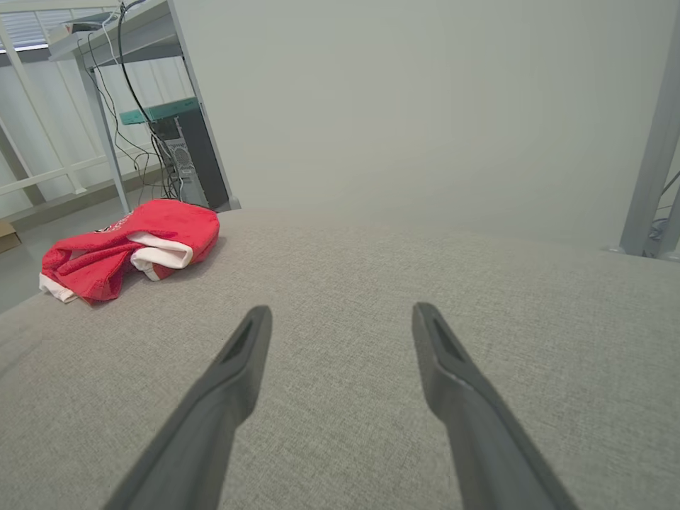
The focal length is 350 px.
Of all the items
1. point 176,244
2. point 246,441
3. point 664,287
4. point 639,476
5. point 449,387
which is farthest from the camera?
point 176,244

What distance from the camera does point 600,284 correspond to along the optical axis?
0.849 ft

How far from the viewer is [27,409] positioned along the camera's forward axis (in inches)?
9.18

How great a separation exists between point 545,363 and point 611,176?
457 mm

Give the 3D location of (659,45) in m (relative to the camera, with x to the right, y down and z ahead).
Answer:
(0.394, -0.258, 0.416)

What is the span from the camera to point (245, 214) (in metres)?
0.533

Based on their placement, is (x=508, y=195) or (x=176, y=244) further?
(x=508, y=195)

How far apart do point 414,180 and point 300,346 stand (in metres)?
0.540

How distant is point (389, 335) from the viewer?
233mm

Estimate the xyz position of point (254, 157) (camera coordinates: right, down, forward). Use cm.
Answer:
(-23.1, -26.2, 94.7)

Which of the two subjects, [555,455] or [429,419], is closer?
[555,455]

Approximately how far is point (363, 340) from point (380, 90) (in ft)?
1.850

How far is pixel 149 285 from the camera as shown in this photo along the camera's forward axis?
1.162 feet

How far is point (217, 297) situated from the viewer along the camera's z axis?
0.309 m

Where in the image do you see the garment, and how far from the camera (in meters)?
[124,248], 0.358 meters

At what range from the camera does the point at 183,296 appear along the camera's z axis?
1.055ft

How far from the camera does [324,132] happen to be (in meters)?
0.776

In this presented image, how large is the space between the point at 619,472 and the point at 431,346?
124 mm
